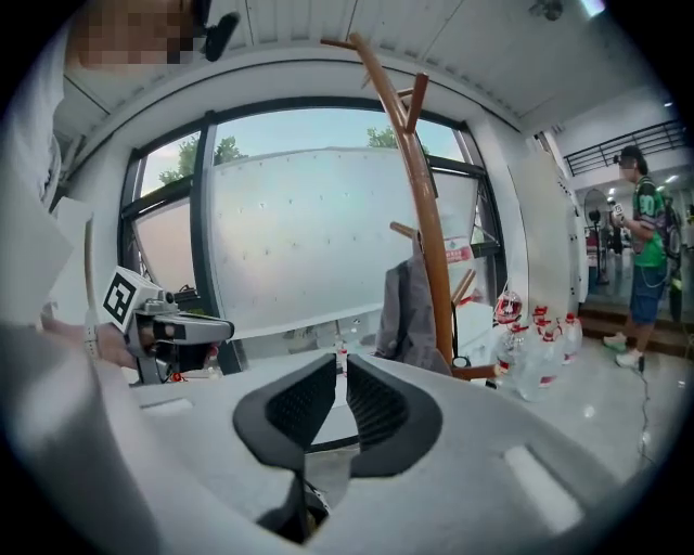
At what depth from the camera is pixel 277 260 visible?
1.031m

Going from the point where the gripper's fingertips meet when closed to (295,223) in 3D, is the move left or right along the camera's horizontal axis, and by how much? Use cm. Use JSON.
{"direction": "left", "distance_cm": 33.2}

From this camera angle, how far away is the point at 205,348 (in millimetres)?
192

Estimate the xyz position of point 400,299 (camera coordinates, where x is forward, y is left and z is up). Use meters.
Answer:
(0.246, -0.085, -0.039)

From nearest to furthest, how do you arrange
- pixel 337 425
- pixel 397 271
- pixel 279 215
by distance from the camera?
pixel 397 271
pixel 337 425
pixel 279 215

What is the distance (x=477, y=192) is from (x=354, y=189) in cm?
142.2

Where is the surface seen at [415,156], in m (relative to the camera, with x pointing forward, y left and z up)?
(0.204, -0.105, 0.177)

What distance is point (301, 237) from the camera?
41.56 inches

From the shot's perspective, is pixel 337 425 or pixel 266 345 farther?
pixel 266 345

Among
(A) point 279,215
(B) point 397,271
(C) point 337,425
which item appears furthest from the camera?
(A) point 279,215

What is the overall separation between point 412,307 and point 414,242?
100 mm

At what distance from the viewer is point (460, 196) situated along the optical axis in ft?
4.389

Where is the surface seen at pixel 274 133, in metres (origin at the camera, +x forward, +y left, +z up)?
(1.030, 0.581, 1.150)

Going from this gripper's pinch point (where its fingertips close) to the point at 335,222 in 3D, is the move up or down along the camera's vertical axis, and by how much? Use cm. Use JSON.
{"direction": "up", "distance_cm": 40.9}

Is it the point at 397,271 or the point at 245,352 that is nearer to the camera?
the point at 397,271

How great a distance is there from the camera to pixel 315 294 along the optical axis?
1.085 meters

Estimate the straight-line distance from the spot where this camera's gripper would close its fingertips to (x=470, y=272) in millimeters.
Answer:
267

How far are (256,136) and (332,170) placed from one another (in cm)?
74.1

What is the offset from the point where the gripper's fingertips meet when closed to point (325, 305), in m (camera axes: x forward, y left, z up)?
(0.996, 0.132, -0.156)

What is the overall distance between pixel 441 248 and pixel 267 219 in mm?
1092

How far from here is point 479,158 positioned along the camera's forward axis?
4.275 feet

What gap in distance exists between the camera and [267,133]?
1.020 metres

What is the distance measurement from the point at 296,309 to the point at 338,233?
0.590 metres

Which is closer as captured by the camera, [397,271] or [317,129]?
[397,271]

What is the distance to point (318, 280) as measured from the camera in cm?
108.5

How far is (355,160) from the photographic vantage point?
3.649 ft

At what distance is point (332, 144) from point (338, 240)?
0.814 meters
